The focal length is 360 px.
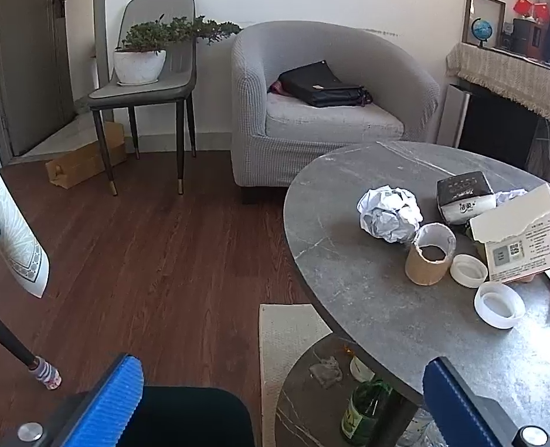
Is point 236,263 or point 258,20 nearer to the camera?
point 236,263

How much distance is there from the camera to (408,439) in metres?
0.41

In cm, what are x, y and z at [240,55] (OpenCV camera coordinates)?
(-11.1, -53.8, 106.0)

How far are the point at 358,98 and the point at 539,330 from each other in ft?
4.06

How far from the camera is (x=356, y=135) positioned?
45.68 inches

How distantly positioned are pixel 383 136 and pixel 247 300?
71.0 cm

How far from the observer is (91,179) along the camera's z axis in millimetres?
1554

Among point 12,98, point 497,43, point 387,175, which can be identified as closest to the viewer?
point 387,175

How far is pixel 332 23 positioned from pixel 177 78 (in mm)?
759

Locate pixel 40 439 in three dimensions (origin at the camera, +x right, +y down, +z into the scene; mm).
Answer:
(-55, 48, 58)

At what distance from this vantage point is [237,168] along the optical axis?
4.081ft

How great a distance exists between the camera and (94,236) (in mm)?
1168

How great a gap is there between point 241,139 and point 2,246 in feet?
2.72

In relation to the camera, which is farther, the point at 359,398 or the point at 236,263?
the point at 236,263

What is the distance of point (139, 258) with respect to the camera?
1.07 meters

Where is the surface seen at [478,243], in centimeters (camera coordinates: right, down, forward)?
(18.6, 1.5, 29.4)

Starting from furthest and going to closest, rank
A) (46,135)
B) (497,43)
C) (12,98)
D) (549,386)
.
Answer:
(46,135) > (12,98) > (497,43) > (549,386)

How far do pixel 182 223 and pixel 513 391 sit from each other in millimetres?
1180

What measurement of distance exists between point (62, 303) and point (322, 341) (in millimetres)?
738

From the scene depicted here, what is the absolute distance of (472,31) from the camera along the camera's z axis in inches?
56.27

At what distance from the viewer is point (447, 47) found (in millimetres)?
1534

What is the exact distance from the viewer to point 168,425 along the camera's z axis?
46.3cm

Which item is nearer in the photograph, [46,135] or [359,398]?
[359,398]
